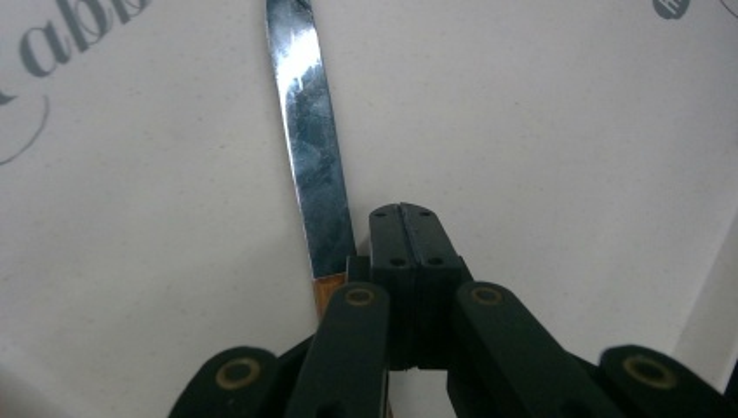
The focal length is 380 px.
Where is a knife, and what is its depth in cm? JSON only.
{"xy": [308, 122], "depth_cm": 13.6}
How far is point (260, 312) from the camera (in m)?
0.132
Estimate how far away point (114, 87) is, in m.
0.137
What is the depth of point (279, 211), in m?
0.137
